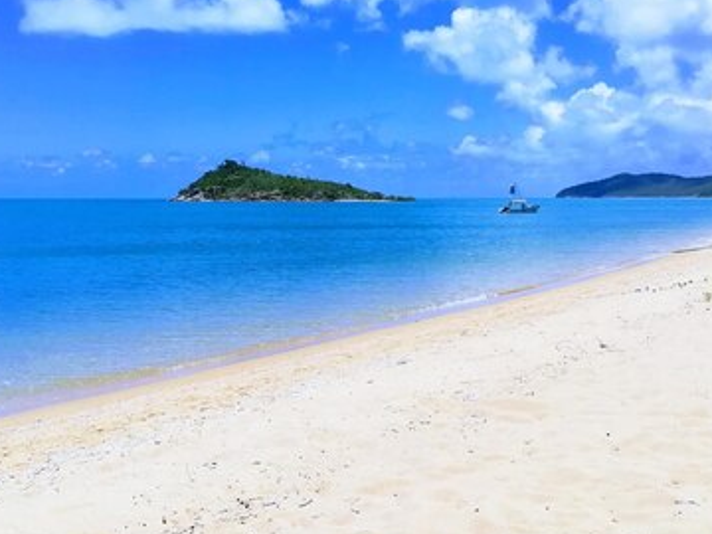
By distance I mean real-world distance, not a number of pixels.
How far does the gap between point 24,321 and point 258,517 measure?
2168 cm

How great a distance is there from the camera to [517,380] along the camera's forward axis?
37.5 ft

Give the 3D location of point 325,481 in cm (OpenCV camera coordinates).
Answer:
(-29, 210, 804)

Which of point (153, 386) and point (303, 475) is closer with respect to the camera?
point (303, 475)

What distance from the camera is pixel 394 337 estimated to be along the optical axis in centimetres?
2042

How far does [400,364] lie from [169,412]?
4.13 m

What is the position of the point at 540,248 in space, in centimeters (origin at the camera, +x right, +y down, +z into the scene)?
(1300, -132, 5486)

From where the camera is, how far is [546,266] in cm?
4125

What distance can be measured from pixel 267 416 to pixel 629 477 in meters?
5.58

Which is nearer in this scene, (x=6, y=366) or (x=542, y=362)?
(x=542, y=362)

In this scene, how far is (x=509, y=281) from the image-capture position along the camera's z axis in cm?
3432

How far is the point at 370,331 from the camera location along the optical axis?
22.6m

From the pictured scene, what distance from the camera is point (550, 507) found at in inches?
262

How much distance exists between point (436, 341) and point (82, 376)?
313 inches

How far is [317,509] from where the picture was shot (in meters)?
7.31

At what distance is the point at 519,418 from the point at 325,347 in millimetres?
10906

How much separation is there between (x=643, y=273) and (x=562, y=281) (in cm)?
354

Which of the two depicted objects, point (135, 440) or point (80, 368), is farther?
point (80, 368)

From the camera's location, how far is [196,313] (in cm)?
2692

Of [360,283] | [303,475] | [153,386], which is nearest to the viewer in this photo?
[303,475]

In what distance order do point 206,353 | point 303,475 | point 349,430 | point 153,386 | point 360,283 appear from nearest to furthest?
point 303,475, point 349,430, point 153,386, point 206,353, point 360,283

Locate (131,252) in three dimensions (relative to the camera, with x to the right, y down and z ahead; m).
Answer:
(-16.61, -1.18, 59.91)

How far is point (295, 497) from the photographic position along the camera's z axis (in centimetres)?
770
